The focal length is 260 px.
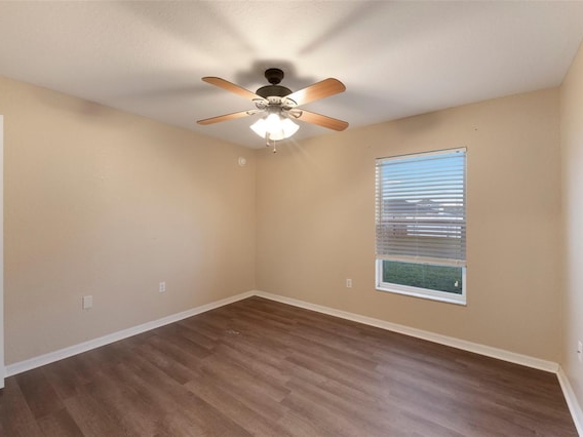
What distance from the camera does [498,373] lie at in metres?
2.23

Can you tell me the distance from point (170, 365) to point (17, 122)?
8.34ft

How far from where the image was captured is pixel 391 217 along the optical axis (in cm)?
321

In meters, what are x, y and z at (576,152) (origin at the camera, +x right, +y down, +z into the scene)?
(2.07, -0.48, 1.84)

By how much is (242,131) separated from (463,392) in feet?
12.0

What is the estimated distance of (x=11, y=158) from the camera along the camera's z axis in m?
2.34

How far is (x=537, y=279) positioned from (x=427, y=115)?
195 centimetres

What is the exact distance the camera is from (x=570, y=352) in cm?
197

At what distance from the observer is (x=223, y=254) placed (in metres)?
4.12

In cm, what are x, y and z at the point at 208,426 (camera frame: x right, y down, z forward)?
(-54, 137, 174)

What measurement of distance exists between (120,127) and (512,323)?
453cm

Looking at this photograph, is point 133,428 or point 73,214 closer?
point 133,428

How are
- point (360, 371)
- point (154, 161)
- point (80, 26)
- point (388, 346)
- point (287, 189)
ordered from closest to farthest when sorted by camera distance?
1. point (80, 26)
2. point (360, 371)
3. point (388, 346)
4. point (154, 161)
5. point (287, 189)

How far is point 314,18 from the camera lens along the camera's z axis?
156 cm

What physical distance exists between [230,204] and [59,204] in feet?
6.79

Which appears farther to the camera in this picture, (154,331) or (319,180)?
(319,180)

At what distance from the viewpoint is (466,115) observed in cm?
268

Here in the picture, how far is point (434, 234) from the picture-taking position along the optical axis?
2.89m

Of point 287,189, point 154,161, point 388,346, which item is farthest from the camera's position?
point 287,189

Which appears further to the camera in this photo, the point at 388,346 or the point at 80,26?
the point at 388,346

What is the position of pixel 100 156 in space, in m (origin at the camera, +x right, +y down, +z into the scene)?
(-2.04, -0.66, 2.86)

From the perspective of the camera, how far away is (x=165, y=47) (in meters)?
1.85

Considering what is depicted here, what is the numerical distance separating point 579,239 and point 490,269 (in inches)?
33.7
